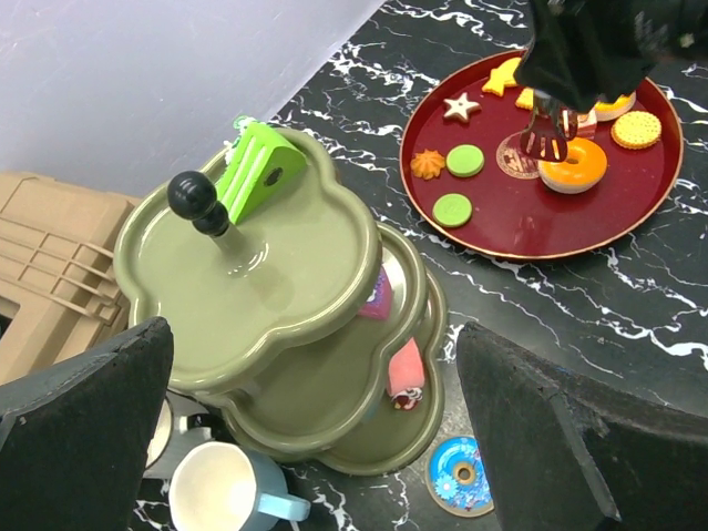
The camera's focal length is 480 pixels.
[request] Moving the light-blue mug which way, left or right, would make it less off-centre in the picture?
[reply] right
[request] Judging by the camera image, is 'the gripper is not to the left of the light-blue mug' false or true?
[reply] true
